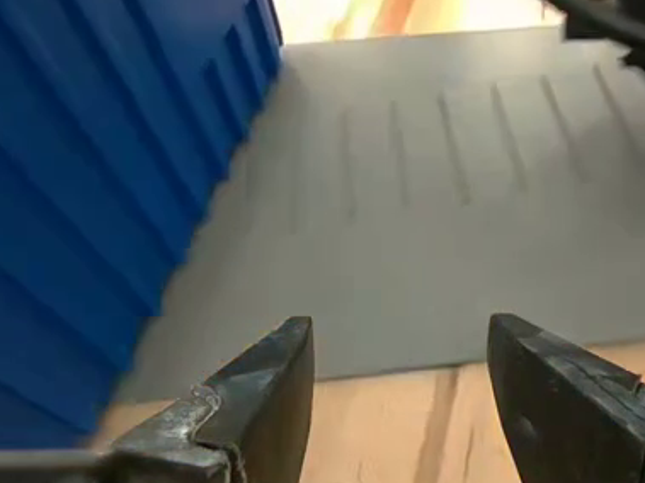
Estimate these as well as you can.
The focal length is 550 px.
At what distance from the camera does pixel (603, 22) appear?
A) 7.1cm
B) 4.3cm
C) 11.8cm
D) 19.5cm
D
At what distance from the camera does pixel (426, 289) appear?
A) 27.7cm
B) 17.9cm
A
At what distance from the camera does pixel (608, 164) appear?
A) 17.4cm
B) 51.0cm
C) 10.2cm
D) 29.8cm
D
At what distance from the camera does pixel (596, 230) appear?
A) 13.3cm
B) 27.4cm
B
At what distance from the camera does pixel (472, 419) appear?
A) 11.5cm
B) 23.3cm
B
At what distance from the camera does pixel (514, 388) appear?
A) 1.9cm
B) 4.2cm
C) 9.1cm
C
